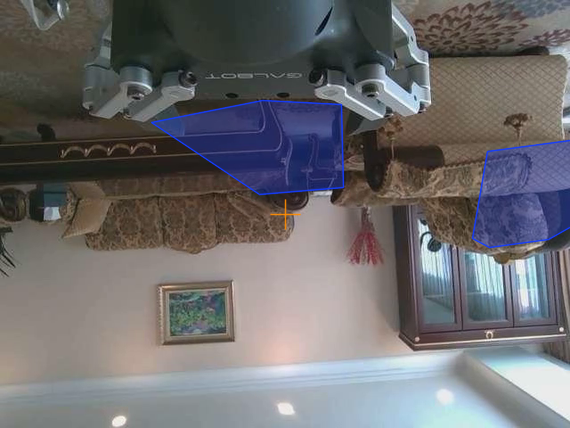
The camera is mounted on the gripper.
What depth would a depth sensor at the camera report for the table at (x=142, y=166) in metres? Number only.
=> 1.65
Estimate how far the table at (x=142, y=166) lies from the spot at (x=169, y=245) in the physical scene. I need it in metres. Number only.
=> 2.02
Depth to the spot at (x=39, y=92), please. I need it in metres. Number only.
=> 1.81
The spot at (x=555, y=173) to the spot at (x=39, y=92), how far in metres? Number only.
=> 2.46
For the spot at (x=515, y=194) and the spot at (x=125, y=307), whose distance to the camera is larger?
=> spot at (x=125, y=307)
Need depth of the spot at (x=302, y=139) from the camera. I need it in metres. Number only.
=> 3.20
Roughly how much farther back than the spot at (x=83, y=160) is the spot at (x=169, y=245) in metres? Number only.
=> 1.88
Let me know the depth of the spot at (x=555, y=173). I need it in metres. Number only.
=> 1.43
